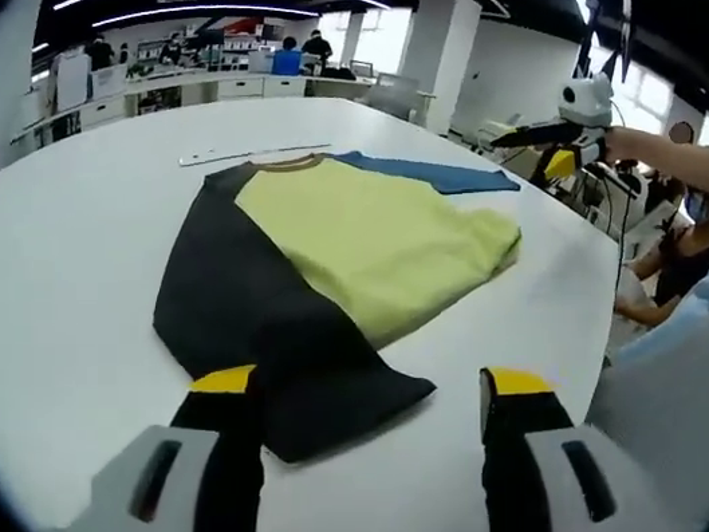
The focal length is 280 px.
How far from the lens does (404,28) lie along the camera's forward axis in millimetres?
3900

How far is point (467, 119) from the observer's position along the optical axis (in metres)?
4.314

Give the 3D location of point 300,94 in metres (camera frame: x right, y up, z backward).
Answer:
(-0.492, 1.498, -2.129)

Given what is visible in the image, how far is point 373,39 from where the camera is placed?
4.425m

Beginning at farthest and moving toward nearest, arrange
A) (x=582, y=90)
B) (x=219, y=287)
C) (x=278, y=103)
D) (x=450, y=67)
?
(x=450, y=67), (x=278, y=103), (x=582, y=90), (x=219, y=287)

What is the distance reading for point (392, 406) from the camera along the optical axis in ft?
0.498

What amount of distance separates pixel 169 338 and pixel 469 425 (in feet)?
0.677

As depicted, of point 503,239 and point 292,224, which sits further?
point 503,239

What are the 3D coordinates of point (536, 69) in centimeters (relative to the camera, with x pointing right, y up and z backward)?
(293.5, 317.7, -302.1)

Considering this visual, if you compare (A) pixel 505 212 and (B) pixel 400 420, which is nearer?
(B) pixel 400 420

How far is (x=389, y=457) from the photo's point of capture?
133mm

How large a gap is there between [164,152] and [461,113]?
5.221 m

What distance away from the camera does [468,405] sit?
16.4 cm

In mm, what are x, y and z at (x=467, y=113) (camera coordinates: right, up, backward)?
(2007, 2738, -4258)

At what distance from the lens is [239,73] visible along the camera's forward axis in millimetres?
2072

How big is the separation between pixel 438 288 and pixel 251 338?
155mm

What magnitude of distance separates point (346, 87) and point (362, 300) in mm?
2889

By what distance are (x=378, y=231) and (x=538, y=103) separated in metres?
4.913

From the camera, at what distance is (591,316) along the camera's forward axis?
0.246 m

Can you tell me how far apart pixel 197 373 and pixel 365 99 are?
2.994 meters

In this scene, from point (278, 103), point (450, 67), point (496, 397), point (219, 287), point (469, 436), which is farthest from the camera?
point (450, 67)

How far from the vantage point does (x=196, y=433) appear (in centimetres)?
6.2

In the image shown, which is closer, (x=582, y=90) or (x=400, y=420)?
(x=400, y=420)
